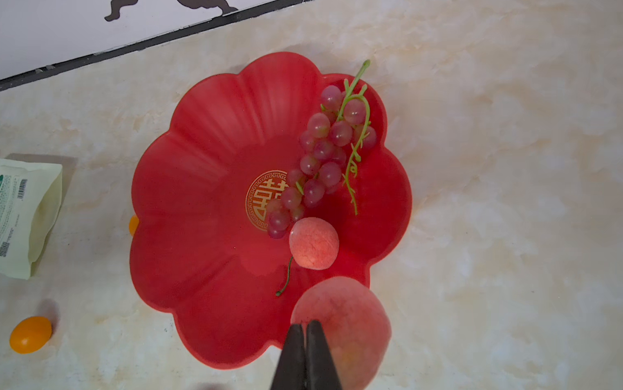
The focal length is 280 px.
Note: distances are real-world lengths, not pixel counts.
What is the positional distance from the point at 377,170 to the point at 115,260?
30.0cm

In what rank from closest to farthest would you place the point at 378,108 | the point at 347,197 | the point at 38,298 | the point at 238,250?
the point at 378,108, the point at 347,197, the point at 238,250, the point at 38,298

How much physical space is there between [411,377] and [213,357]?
151mm

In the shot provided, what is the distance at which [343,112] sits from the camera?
0.22 meters

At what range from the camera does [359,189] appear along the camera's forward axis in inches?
9.27

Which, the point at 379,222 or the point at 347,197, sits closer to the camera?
the point at 379,222

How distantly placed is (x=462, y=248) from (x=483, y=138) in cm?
9.5

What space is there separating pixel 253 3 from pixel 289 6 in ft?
0.21

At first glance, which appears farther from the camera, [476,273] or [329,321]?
[476,273]

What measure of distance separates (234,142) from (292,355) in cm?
25.2

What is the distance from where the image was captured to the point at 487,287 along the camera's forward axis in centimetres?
22.1

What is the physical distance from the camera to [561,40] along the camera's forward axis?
25.2 centimetres

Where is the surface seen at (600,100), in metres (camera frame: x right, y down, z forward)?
(0.243, -0.075, 0.233)

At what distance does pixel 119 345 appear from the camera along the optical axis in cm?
28.2

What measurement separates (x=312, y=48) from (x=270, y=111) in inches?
3.76

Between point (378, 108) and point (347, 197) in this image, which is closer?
point (378, 108)

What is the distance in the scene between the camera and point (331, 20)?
319mm

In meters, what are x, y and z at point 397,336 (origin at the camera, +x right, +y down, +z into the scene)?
(0.069, 0.105, 0.228)

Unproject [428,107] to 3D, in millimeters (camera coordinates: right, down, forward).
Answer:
(113, -81, 266)

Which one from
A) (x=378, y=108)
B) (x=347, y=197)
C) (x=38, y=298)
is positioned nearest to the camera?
(x=378, y=108)

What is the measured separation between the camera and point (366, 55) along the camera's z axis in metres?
0.30

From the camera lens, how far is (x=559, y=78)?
24.5 centimetres

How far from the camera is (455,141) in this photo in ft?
0.83
